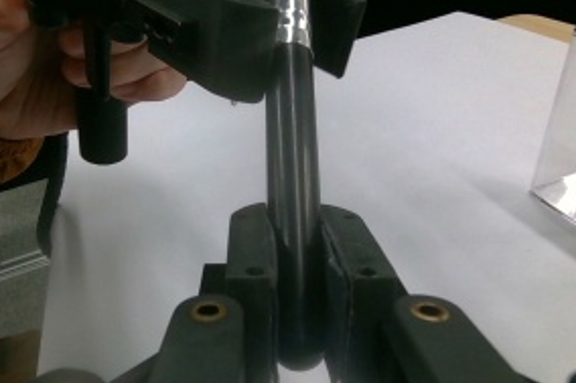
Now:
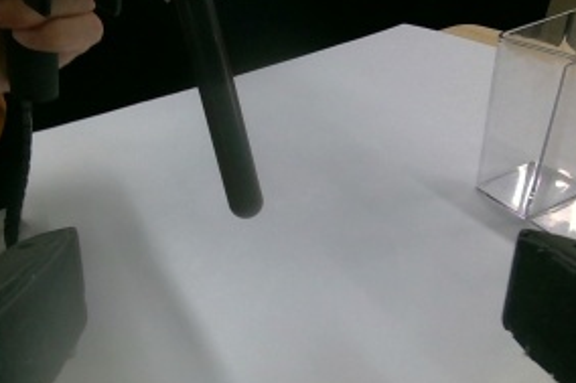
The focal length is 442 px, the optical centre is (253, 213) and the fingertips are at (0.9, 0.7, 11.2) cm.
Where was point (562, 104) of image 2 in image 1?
out of view
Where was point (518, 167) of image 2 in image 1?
out of view
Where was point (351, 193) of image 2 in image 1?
[395, 189]
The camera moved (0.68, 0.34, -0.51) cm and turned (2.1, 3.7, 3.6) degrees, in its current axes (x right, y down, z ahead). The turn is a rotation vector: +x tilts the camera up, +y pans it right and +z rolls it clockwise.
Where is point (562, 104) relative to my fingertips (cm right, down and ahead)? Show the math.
In image 1: out of view, so can't triangulate
Depth by eye ≈ 21.1 cm
Right of the camera ≈ 15.0 cm
Down from the camera ≈ -5.3 cm
From the fingertips = (right, down, depth) − fingertips = (15.0, -5.3, 21.1) − (0.9, 0.7, 11.2) = (14.1, -6.0, 9.9) cm
Between the fingers? no
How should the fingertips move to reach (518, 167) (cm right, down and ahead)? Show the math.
In image 1: out of view, so can't triangulate
Depth by eye ≈ 25.2 cm
Right of the camera ≈ 15.3 cm
Down from the camera ≈ -2.7 cm
From the fingertips = (right, down, depth) − fingertips = (15.3, -2.7, 25.2) − (0.9, 0.7, 11.2) = (14.4, -3.4, 14.0) cm
Between the fingers? no
